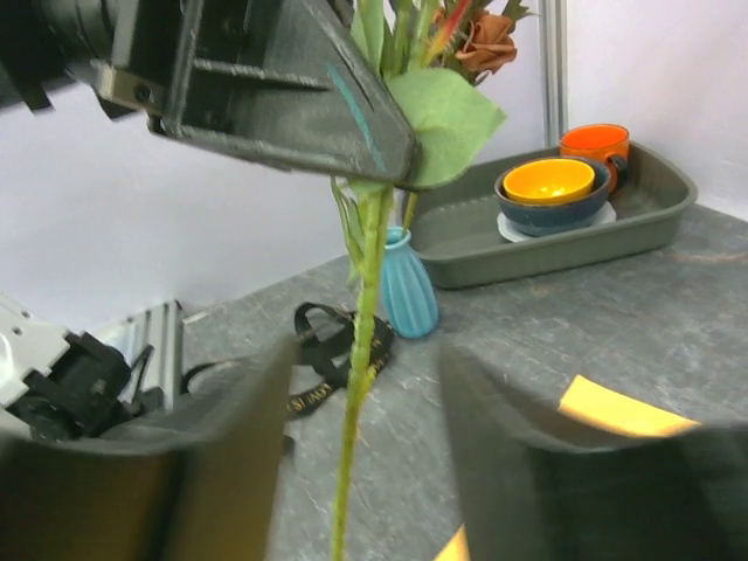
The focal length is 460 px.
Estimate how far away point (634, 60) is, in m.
0.632
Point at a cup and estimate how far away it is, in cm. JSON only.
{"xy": [603, 143], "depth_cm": 62.7}
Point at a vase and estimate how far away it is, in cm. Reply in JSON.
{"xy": [409, 297], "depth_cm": 48.9}
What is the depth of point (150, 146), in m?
0.628
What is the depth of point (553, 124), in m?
0.811
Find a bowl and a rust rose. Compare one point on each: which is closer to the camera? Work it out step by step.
Bowl: pixel (562, 180), depth ≈ 58.7 cm
Rust rose: pixel (489, 47), depth ≈ 33.9 cm
Depths: 33.9 < 58.7
Closer: rust rose
